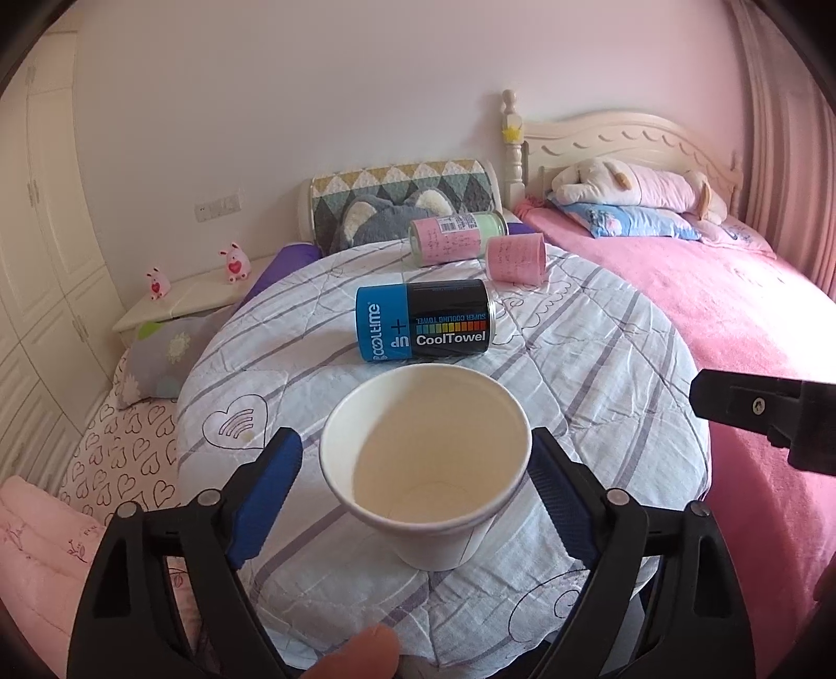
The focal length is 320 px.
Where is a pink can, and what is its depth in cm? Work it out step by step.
Pixel: (457, 238)
Edge pixels: (455, 214), (462, 260)
Size in the image = √((462 - 455)² + (260 - 214)²) = 47 px
Real size ≈ 6.5 cm
Distance from the camera = focal length · real size / size in the image = 320 · 6.5 / 47 = 44.3 cm
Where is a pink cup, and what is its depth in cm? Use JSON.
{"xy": [516, 259], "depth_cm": 35.1}
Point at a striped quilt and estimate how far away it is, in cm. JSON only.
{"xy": [601, 376], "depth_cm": 23.0}
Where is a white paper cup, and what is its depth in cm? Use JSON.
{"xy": [425, 465], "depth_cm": 15.6}
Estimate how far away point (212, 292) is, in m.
1.130
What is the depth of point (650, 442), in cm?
17.3
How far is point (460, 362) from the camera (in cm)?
27.5
